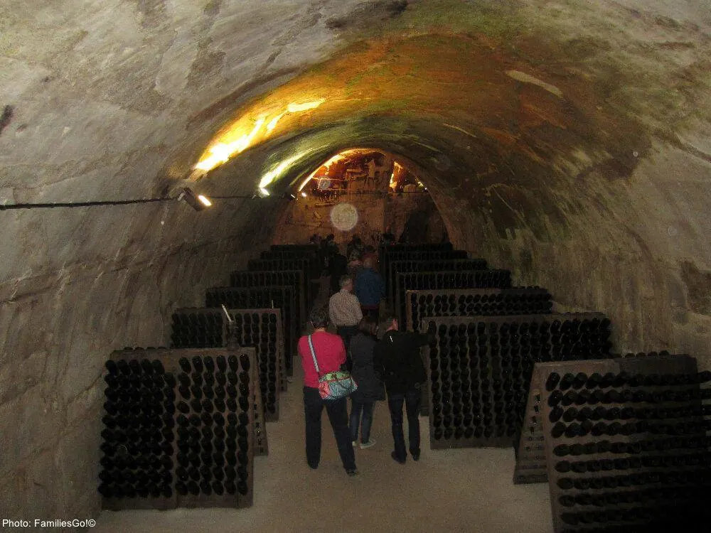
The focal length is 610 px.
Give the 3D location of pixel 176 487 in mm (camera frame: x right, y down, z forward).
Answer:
(-1313, 1626, 4453)

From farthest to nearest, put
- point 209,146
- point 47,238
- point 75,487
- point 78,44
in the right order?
point 209,146 > point 75,487 > point 47,238 > point 78,44

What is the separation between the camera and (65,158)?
9.68 feet

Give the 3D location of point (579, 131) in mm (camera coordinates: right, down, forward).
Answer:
(1747, -1049, 4723)

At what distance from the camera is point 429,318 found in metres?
5.51

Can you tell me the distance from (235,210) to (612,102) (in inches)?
246

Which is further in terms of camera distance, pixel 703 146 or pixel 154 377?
pixel 154 377

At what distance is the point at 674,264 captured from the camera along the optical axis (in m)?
4.70

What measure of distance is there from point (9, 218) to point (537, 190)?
5738mm

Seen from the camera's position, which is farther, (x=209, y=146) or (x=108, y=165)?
(x=209, y=146)

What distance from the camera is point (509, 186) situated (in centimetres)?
818

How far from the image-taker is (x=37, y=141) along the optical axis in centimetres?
261

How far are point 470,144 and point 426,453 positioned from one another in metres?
4.16

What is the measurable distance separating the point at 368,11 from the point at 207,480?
11.2 ft

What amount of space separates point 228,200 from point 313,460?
4.16 m

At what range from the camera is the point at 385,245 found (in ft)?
45.5

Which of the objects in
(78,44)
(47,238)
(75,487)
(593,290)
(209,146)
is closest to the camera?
(78,44)

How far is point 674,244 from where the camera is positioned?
4.61 meters

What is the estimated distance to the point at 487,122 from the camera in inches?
243

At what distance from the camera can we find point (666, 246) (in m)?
4.73

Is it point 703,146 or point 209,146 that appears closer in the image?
point 703,146

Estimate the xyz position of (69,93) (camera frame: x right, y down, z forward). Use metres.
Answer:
(-1.18, -0.71, 2.49)

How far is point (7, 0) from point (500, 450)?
4.95 m
